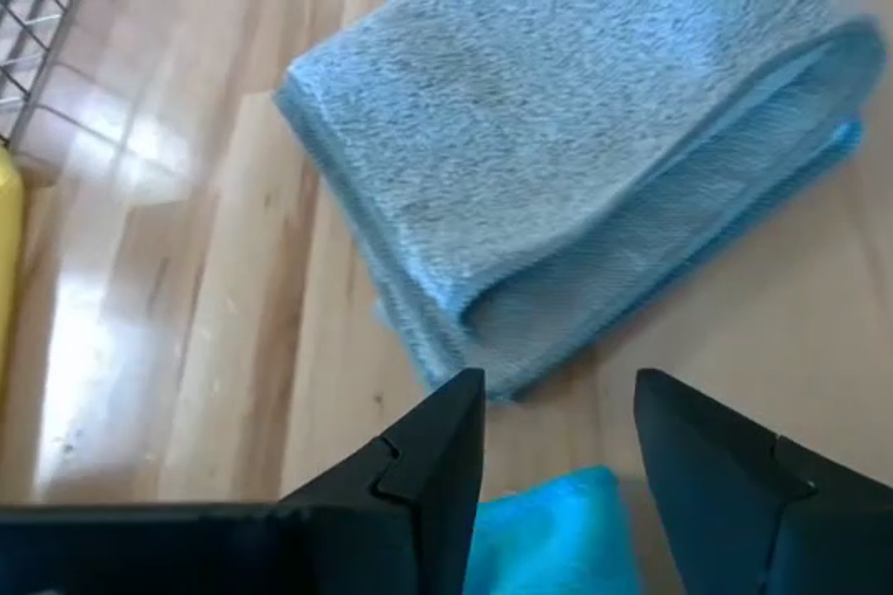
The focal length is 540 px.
How far forward must the end effector still travel before its fingertips draw level with the teal towel @ (554, 141) (cm)?
8.0 centimetres

From the camera's perspective on the wrist, up or down to point at the teal towel @ (554, 141)?
up

